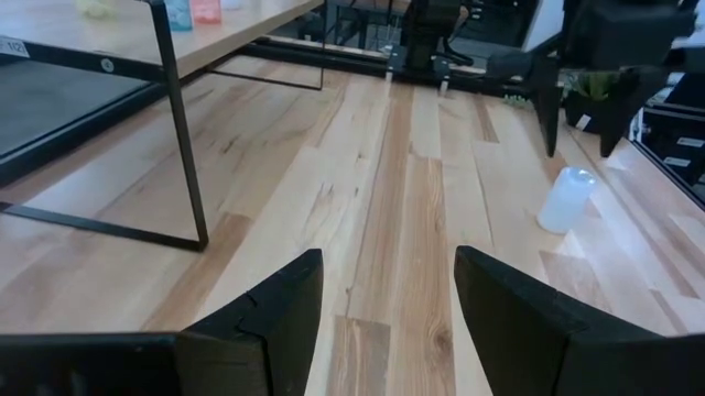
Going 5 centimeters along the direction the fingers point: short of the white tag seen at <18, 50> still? Yep.
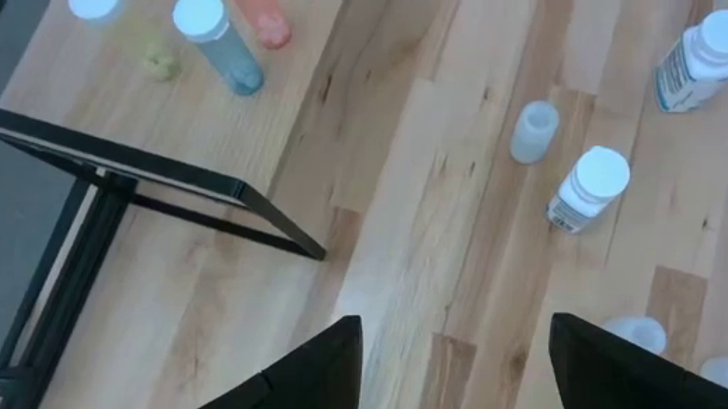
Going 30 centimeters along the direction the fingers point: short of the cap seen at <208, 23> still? Nope.
